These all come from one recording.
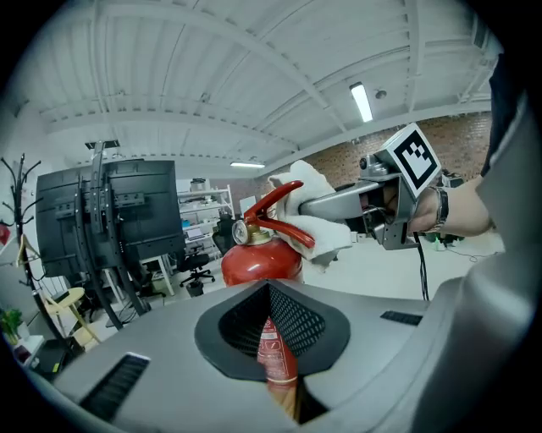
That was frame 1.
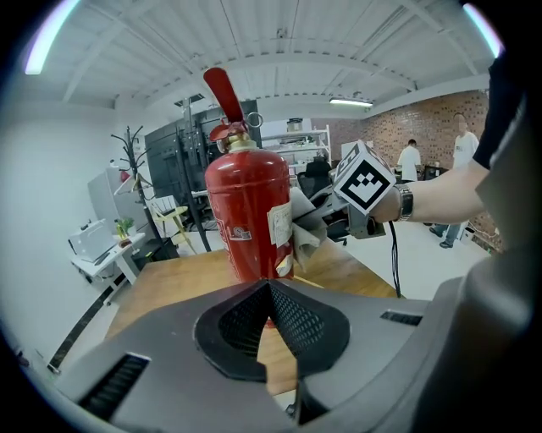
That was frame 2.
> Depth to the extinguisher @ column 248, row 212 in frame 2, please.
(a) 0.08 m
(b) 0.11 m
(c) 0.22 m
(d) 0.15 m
(d)
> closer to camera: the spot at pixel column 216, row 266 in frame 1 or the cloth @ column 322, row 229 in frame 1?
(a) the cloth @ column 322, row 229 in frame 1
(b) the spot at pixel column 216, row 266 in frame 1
(a)
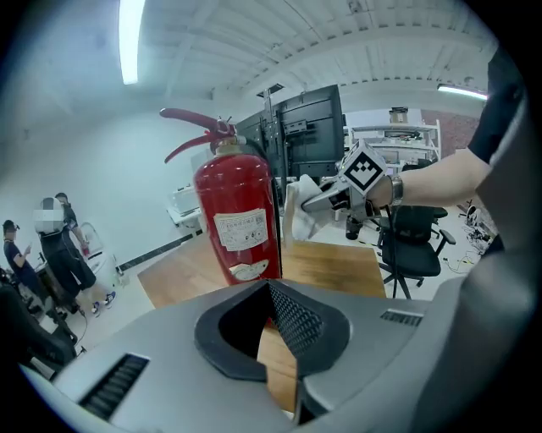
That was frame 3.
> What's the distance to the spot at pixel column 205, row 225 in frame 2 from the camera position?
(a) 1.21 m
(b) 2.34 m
(a)
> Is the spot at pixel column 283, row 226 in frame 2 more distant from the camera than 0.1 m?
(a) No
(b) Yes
(b)
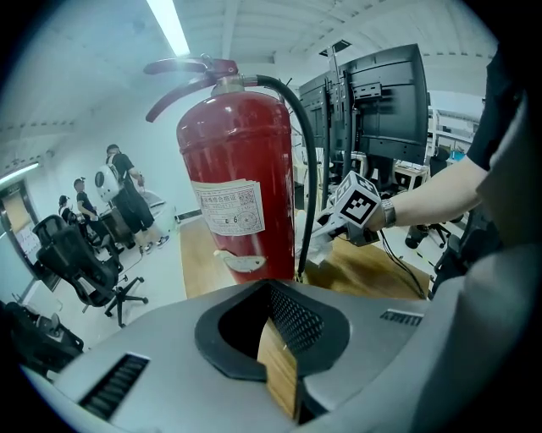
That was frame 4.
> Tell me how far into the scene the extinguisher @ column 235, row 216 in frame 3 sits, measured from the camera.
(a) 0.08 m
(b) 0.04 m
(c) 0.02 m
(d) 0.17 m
(d)
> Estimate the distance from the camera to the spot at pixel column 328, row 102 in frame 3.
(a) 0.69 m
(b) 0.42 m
(a)
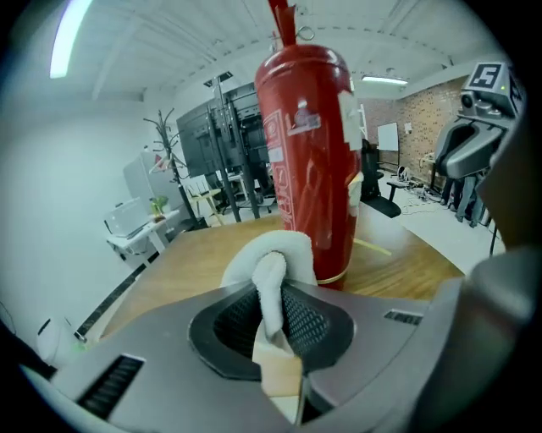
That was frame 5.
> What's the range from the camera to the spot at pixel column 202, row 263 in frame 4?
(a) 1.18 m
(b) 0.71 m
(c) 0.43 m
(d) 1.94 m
(c)
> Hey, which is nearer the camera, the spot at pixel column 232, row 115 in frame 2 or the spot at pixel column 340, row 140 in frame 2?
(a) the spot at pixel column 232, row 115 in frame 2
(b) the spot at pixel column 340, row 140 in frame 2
(a)
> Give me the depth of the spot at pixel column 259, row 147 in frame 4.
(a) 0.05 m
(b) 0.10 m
(b)
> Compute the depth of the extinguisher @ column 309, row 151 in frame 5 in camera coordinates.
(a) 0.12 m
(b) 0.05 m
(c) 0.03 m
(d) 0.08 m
(a)
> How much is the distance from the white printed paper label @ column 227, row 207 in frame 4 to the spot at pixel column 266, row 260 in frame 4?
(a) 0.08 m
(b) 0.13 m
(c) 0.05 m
(a)
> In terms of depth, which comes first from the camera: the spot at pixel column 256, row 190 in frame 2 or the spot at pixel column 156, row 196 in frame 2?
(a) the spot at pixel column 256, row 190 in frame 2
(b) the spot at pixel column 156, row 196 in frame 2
(a)
